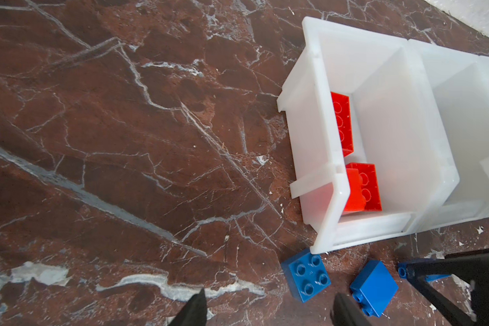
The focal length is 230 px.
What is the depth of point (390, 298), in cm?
22.3
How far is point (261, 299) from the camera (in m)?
0.20
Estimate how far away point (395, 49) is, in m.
0.23
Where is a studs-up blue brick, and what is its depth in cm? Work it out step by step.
Location: (305, 271)
Opposite edges: (295, 255), (316, 293)
Apparent size = sqrt((316 - 295)^2 + (293 - 255)^2) = 43 px
True size: about 3.6 cm
Depth = focal length * true size / apparent size = 230 * 3.6 / 43 = 19.3 cm
